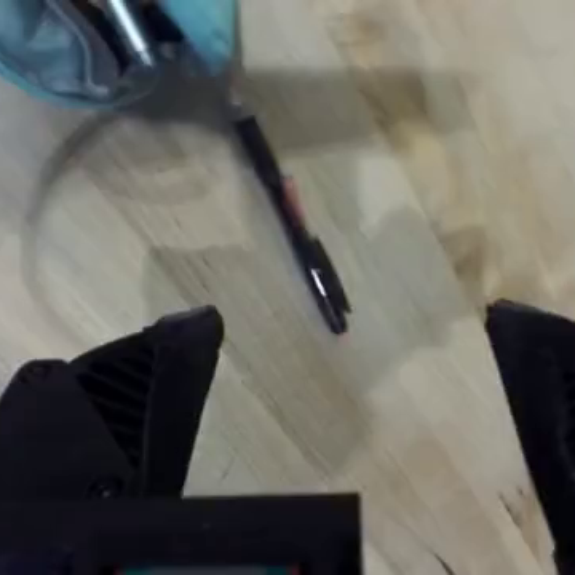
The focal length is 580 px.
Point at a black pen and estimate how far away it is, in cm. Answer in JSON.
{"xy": [323, 285], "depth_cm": 32.0}
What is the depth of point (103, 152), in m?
0.280
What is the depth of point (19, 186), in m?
0.276
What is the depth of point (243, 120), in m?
0.284
